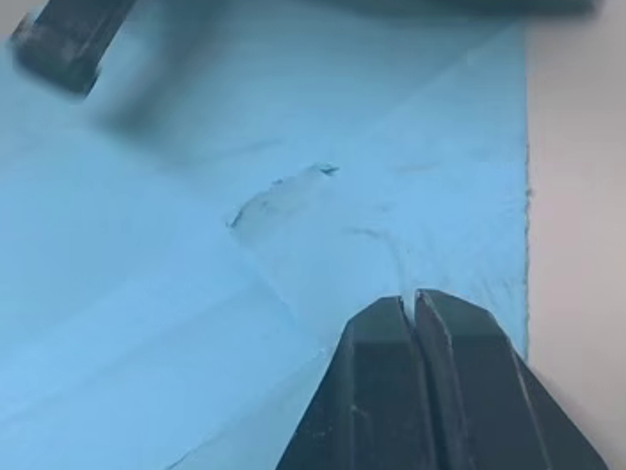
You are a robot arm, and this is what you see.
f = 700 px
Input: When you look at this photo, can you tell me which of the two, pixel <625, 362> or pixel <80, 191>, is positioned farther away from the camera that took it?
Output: Pixel <80, 191> is the farther one.
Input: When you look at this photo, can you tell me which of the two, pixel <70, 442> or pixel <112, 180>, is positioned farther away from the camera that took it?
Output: Pixel <112, 180> is the farther one.
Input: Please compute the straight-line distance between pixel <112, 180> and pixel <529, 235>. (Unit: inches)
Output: Best guess: 2.8 inches.
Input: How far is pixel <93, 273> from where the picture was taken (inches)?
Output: Pixel <93, 273> sits about 4.3 inches away.
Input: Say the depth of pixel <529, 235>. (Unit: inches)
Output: About 4.0 inches.
